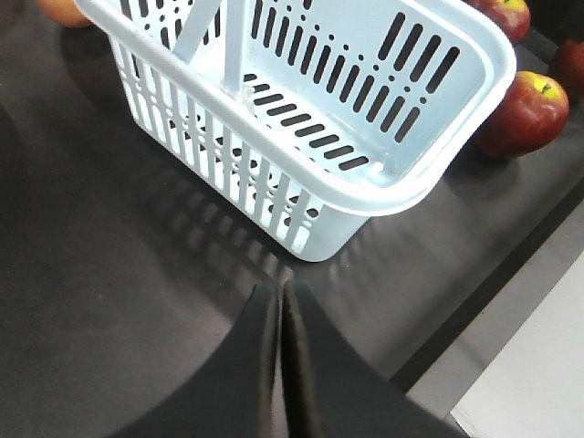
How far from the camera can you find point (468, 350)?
296 millimetres

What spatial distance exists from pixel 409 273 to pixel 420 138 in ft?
0.38

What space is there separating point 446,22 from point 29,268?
352 millimetres

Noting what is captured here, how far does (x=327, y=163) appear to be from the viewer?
0.42 meters

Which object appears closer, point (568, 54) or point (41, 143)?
point (41, 143)

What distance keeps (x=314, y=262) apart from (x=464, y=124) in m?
0.16

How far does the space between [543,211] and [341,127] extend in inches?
8.21

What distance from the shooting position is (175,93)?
0.30 m

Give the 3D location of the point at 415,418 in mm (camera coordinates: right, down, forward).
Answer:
(18, 29, 62)

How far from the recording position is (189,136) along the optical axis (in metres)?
0.35

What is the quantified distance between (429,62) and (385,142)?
0.09 metres

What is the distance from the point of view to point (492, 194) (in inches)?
17.17

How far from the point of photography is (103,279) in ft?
1.10

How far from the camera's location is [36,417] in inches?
10.98

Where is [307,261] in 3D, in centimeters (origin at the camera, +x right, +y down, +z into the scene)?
(2.1, 4.8, 37.0)

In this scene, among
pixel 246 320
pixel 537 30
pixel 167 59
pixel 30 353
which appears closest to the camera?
pixel 246 320

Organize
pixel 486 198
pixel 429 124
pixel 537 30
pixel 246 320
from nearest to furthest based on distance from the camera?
pixel 246 320 < pixel 429 124 < pixel 486 198 < pixel 537 30

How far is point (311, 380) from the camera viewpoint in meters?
0.07

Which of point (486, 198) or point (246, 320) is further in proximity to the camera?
point (486, 198)

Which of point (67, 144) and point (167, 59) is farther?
point (67, 144)

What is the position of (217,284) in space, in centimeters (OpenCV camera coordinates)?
(-4.9, 6.3, 34.7)

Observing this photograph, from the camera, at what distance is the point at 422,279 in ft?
1.24

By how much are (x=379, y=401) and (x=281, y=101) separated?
15.84 inches
